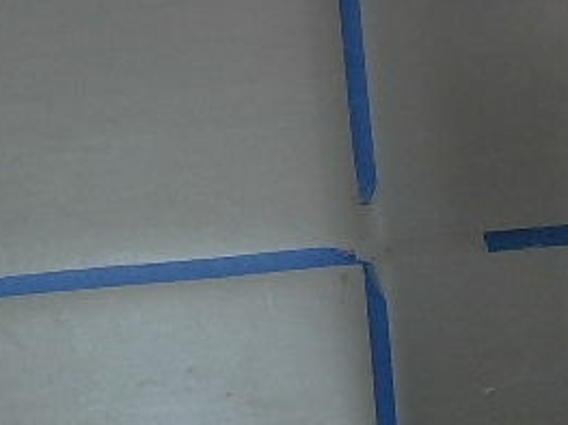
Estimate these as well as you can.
### At what distance from the camera does pixel (541, 333) appear, in metres?
~0.492 metres.

### how far away is pixel (422, 365) from the camera in this shot
Report lengths in metres.
~0.496 metres.

### How far is pixel (543, 419) located from pixel (227, 154), in metres?
~0.206 metres.

### Distance of pixel (530, 311) relative to pixel (301, 195), in metres?
~0.128 metres.

### What's the straight distance from pixel (422, 365) over to pixel (541, 333), in metres?
~0.061 metres.

### i need the depth for pixel (227, 154)
Report lengths in metres.
~0.498 metres.

